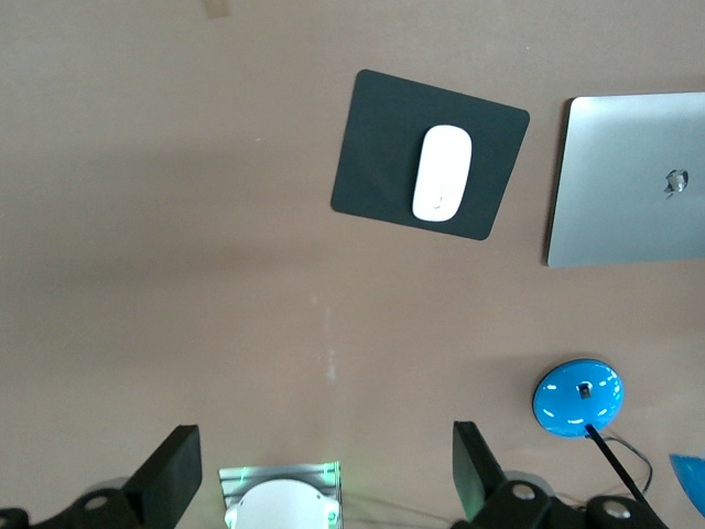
The gap from the gripper tips to the mouse is around 39.3 centimetres.
